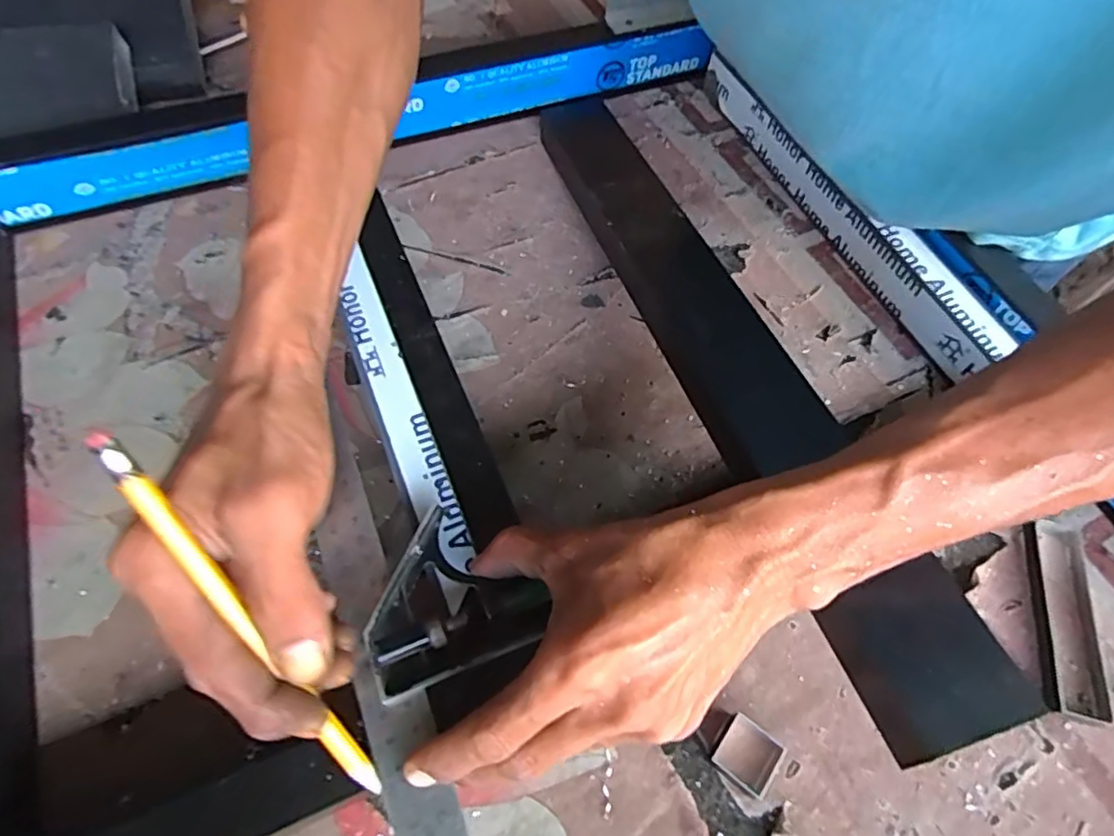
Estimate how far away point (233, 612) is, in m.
0.202
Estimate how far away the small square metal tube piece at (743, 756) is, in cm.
28.7
